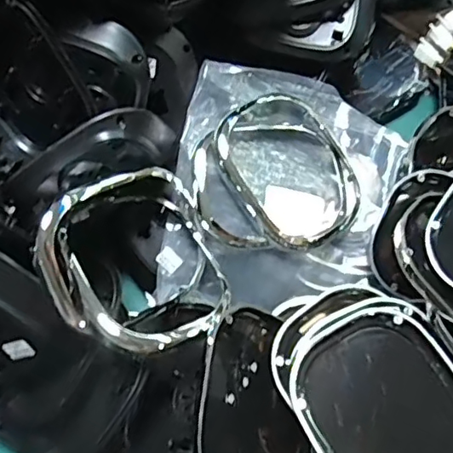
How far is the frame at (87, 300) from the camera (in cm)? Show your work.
Edge pixels: (89, 184), (165, 352)
True span ≈ 14.1 cm
Apparent span = sqrt((165 - 89)^2 + (352 - 184)^2) = 184 px
Focal length ≈ 560 px
Depth = focal length * true span / apparent span = 560 * 14.1 / 184 = 42.9 cm
